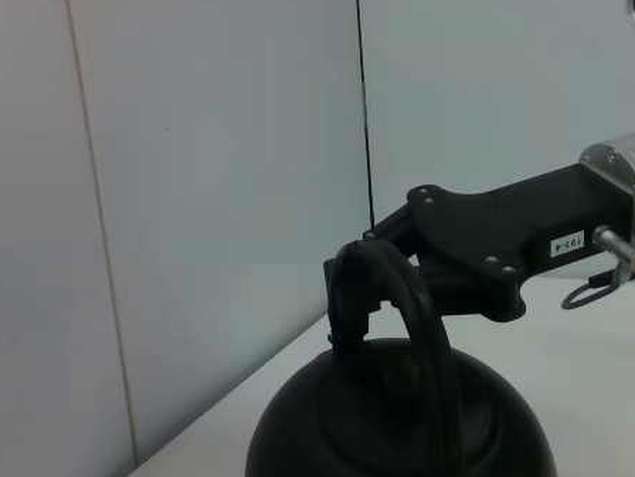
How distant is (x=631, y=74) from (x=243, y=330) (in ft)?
1.335

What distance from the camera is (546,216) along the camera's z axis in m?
0.370

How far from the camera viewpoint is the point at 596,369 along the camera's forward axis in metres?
0.653

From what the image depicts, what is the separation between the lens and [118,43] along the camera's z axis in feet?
1.765

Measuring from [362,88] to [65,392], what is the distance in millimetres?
463

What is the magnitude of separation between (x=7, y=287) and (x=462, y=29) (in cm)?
50.3

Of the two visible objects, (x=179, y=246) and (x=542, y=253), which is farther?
(x=179, y=246)

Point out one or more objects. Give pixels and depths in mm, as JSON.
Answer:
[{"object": "handle", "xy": [414, 318], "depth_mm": 295}, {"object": "grey panelled wall", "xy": [173, 162], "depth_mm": 598}]

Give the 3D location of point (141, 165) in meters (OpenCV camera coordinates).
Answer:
(-0.115, -0.048, 0.567)

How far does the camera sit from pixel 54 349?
1.679ft

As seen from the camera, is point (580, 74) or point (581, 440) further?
point (580, 74)

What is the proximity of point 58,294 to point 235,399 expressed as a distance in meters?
0.198

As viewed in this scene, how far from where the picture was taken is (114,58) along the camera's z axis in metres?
0.536

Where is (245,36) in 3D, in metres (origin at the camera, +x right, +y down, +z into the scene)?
(-0.055, -0.156, 0.667)

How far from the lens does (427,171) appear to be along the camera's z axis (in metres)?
0.871

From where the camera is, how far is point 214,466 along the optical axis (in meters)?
0.572

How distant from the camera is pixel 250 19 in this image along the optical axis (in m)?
0.671

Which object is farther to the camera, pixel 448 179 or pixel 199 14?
pixel 448 179
